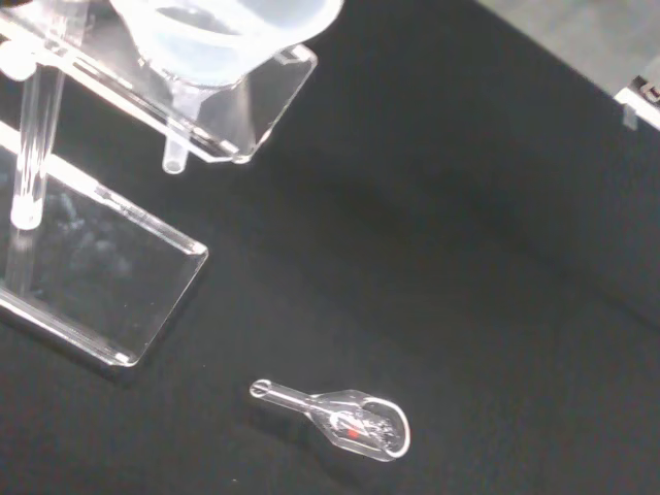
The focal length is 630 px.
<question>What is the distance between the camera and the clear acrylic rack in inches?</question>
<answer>Roughly 15.1 in.</answer>
